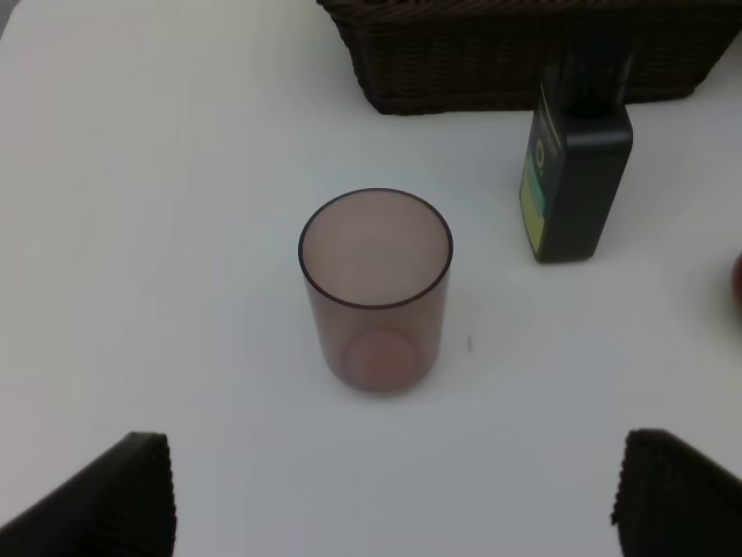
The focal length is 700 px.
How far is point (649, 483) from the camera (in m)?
0.110
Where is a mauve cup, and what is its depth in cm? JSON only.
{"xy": [377, 246], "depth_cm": 36.2}
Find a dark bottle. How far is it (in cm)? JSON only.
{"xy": [581, 139], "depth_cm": 35.6}
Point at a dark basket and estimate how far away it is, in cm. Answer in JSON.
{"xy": [426, 57], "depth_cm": 47.4}
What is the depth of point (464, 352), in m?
0.405
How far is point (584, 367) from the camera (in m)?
0.401
